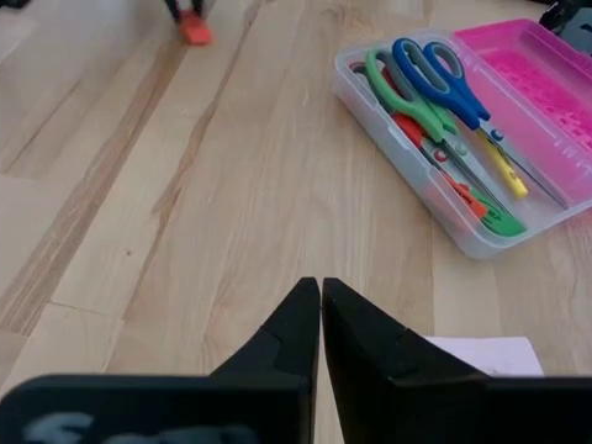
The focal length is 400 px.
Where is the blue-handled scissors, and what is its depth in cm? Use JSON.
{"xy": [438, 79], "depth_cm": 33.3}
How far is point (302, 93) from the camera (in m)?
0.36
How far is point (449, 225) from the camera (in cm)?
28.5
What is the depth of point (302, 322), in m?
0.08
